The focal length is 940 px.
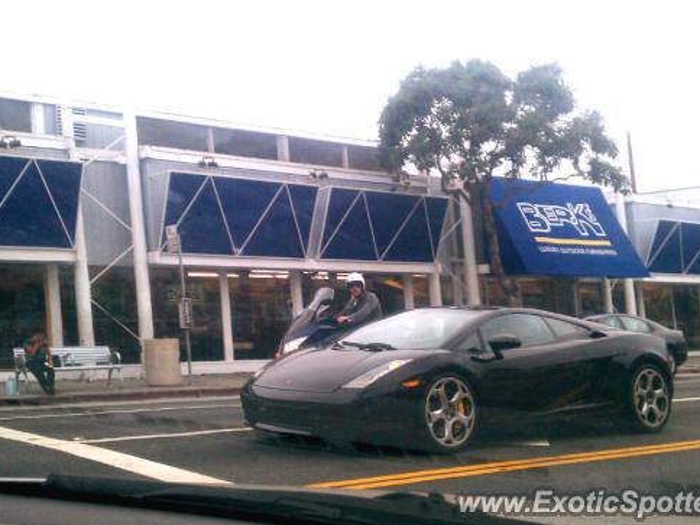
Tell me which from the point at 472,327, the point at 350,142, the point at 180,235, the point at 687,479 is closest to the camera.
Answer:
the point at 687,479

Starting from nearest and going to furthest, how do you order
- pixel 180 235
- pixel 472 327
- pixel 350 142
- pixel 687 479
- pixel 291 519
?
1. pixel 291 519
2. pixel 687 479
3. pixel 472 327
4. pixel 180 235
5. pixel 350 142

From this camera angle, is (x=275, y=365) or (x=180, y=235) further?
(x=180, y=235)

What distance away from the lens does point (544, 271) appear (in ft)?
82.7

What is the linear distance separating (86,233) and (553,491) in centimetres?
1636

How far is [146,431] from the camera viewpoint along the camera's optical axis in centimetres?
886

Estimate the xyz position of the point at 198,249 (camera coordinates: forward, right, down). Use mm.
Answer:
(21007, -3385, -292)

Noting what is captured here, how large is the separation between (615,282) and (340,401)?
24779 mm

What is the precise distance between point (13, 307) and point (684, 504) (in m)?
16.5

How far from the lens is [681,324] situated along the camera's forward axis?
1268 inches

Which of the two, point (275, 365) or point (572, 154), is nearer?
point (275, 365)

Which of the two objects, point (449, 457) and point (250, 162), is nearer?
point (449, 457)

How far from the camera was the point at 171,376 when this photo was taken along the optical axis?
18.1 meters

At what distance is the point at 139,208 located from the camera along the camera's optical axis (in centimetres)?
2064

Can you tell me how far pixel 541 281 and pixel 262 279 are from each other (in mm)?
8991

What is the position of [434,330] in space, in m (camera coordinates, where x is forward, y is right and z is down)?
(7.92, 0.71, 0.57)

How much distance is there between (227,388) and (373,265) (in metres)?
8.13

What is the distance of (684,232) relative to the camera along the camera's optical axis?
30980mm

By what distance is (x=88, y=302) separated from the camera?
1997 cm

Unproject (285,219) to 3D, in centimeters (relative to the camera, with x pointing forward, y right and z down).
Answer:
(2266, -155, -105)

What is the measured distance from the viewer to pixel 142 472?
20.7 ft

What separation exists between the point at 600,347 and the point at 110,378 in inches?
477

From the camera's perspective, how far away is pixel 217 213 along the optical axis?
21309 millimetres
